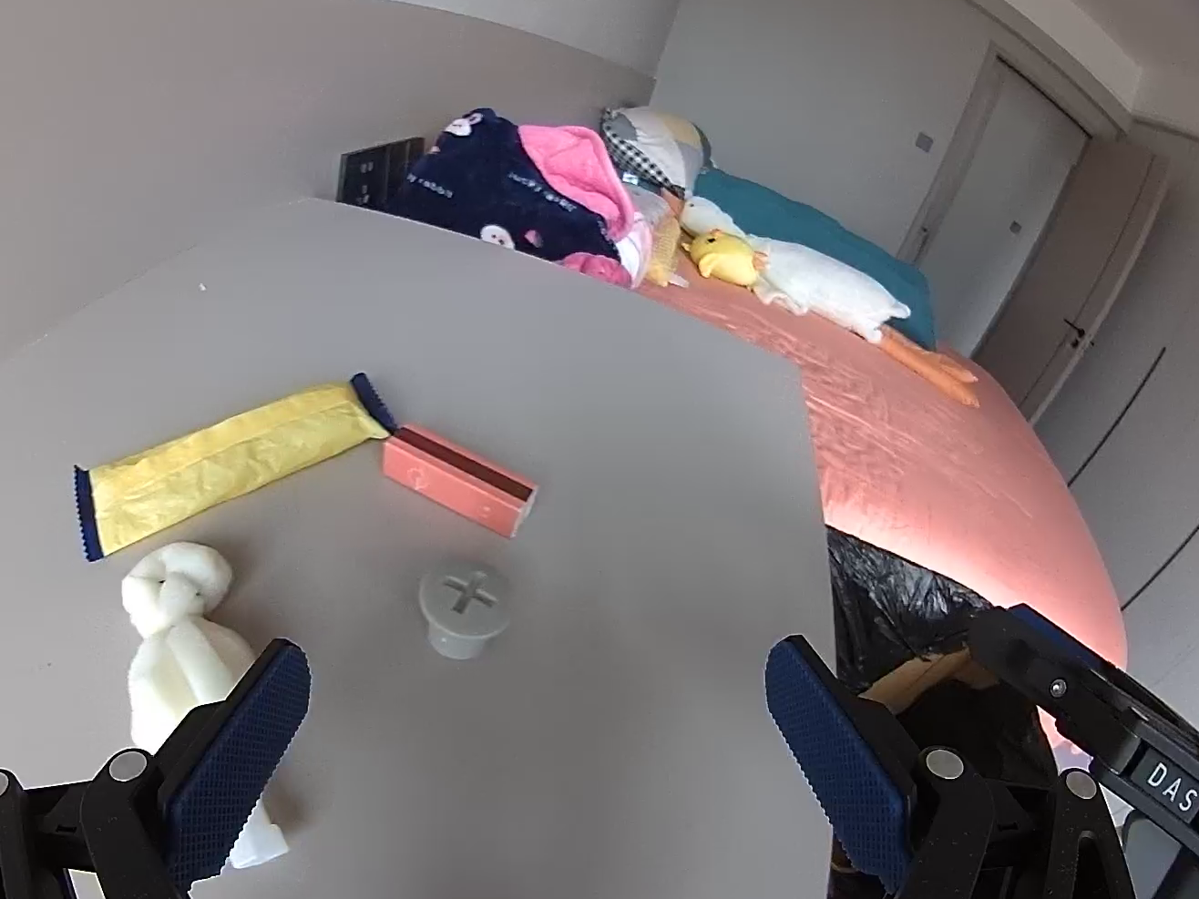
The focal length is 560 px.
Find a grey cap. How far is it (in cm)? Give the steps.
Location: (463, 611)
Edge pixels: (422, 616), (506, 602)
Apparent size = √((506 - 422)² + (616 - 602)²) = 85 px
Real size ≈ 2.8 cm
Depth = focal length × real size / apparent size = 560 × 2.8 / 85 = 18.4 cm
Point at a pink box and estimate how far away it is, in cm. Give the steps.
Location: (460, 481)
Edge pixels: (384, 442), (526, 513)
Apparent size = √((526 - 384)² + (513 - 442)²) = 159 px
Real size ≈ 6.7 cm
Depth = focal length × real size / apparent size = 560 × 6.7 / 159 = 23.6 cm
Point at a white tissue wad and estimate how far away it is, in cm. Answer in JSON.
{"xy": [179, 640], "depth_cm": 13.8}
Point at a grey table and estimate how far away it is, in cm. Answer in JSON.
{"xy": [540, 832], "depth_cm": 15.6}
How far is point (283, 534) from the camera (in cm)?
20.6
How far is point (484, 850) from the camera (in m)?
0.147
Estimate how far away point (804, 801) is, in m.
0.180
